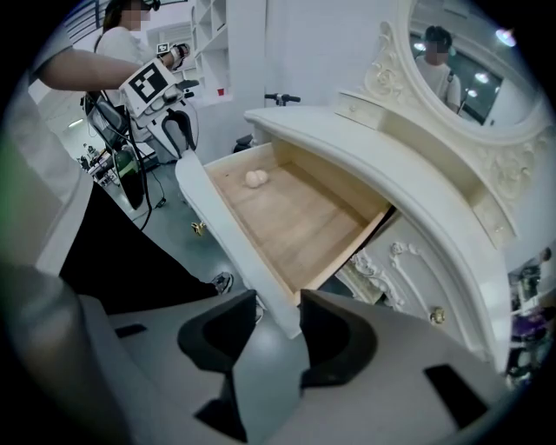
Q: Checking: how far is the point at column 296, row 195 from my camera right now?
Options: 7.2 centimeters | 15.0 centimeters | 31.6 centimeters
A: 31.6 centimeters
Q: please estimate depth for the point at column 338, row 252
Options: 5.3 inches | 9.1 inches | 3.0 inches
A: 9.1 inches
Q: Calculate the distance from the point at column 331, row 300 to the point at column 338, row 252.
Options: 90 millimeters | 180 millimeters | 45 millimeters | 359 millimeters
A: 180 millimeters
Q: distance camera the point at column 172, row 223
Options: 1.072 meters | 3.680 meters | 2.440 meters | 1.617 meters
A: 1.072 meters
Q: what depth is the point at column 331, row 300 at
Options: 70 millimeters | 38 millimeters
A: 70 millimeters
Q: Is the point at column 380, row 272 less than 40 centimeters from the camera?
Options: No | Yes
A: Yes
